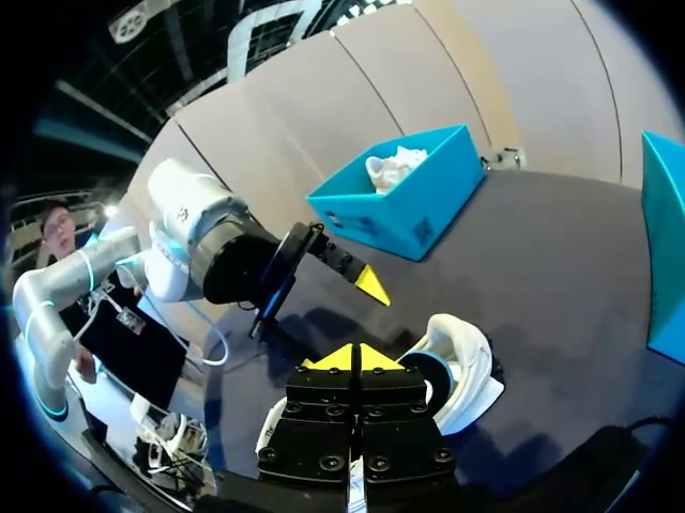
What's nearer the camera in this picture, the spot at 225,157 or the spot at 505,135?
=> spot at 225,157
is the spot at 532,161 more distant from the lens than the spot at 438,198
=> Yes.
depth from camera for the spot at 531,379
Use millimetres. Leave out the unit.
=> 162
